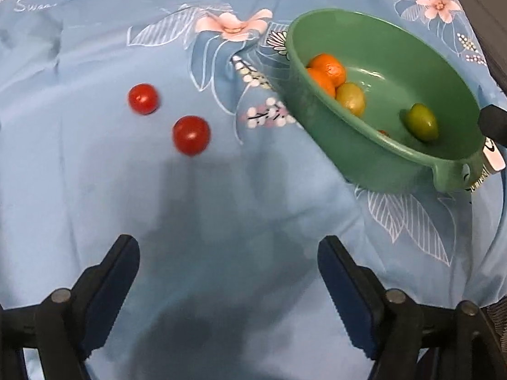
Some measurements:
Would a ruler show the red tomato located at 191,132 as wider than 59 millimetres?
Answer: no
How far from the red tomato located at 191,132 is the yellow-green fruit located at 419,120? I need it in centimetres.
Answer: About 22.8 centimetres, straight-line.
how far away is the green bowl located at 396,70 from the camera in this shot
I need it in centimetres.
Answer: Roughly 27.8 centimetres from the viewpoint.
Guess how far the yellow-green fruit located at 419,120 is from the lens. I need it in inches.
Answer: Estimated at 9.4 inches.
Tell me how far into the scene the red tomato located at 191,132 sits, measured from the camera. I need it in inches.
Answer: I'd estimate 8.3 inches.
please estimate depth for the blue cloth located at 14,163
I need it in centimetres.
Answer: 20.4 centimetres from the camera.
